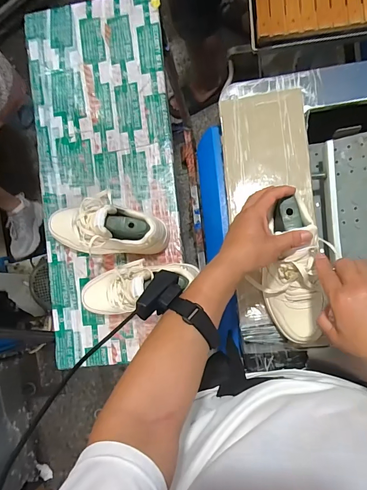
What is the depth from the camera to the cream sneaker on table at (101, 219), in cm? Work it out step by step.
Edge pixels: (48, 229), (168, 229)
Physical span parallel to the image plane: about 25.1 cm
Apparent span = 168 - 48 = 120 px
Focal length: about 330 px
Depth = focal length * physical span / apparent span = 330 * 25.1 / 120 = 69.0 cm
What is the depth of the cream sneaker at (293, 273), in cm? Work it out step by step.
Edge pixels: (299, 200), (314, 346)
Physical span parallel to the image plane: about 24.2 cm
Apparent span = sqrt((314 - 299)^2 + (346 - 200)^2) = 147 px
Depth = focal length * physical span / apparent span = 330 * 24.2 / 147 = 54.3 cm
